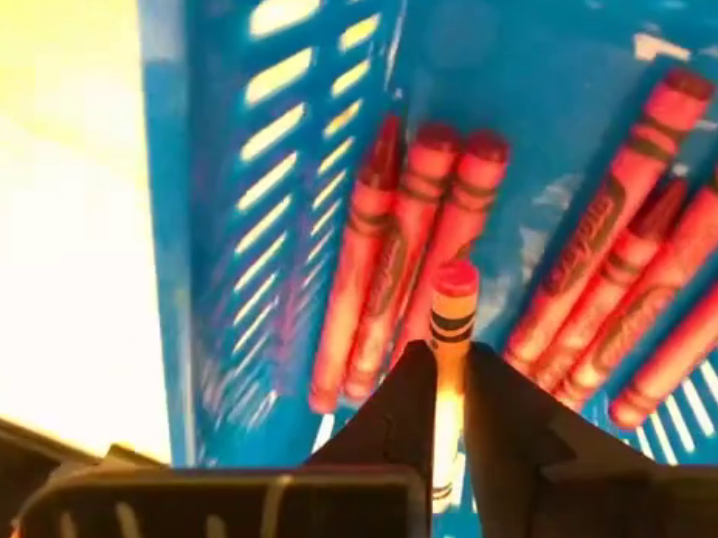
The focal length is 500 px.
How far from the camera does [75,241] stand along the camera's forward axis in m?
0.140

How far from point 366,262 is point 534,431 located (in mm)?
64

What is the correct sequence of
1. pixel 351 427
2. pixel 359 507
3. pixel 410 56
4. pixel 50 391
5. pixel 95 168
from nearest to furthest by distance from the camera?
pixel 359 507, pixel 351 427, pixel 410 56, pixel 95 168, pixel 50 391

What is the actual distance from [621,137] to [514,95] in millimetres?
22

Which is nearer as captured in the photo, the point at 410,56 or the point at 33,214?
the point at 410,56

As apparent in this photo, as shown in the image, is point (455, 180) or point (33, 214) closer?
point (455, 180)

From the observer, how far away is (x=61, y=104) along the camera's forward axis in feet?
0.372

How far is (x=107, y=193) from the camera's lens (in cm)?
12.7

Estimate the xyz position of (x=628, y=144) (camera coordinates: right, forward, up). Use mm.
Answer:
(51, 90, 23)

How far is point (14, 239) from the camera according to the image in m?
0.145

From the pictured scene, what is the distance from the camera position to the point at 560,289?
0.357ft

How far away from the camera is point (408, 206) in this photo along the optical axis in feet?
0.355

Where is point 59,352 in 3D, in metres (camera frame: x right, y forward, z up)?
(-0.100, 0.177, -0.028)

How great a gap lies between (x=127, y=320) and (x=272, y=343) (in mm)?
54

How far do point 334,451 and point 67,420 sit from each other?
0.620 ft

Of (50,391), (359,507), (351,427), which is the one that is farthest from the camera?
(50,391)

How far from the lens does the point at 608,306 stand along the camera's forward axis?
0.355 ft

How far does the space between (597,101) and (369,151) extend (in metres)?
0.045

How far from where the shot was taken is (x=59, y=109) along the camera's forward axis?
0.375ft

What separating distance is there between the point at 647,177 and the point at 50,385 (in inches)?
8.05

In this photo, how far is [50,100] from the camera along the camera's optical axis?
0.373 ft

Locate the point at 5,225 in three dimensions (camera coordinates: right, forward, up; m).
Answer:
(-0.094, 0.142, 0.012)

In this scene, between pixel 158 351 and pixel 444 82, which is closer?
pixel 444 82
